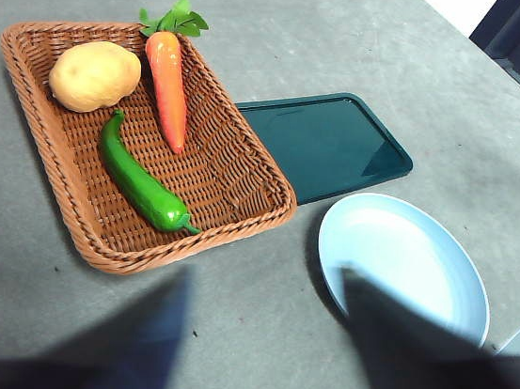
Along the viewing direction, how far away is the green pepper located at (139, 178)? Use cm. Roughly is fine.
38 cm
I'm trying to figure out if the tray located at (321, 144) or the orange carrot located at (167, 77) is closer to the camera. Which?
the orange carrot
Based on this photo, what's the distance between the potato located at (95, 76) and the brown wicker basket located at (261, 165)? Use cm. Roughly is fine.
18 cm
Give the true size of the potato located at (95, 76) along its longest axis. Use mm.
92 mm
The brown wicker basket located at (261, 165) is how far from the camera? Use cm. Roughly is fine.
42 cm
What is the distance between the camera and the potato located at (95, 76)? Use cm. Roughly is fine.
42 cm
